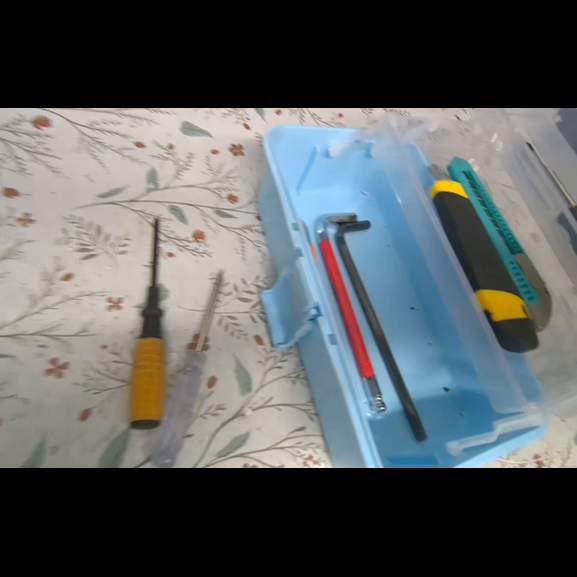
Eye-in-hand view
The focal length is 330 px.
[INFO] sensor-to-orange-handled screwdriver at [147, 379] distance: 21 centimeters.
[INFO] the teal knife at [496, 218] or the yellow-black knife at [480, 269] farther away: The teal knife.
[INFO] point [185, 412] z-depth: 23 centimeters.
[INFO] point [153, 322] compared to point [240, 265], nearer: Point [153, 322].
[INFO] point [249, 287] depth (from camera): 29 centimeters.
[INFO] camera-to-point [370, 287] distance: 32 centimeters.
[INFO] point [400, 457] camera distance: 25 centimeters.
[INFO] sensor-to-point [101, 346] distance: 23 centimeters.
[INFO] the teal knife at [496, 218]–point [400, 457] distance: 21 centimeters.
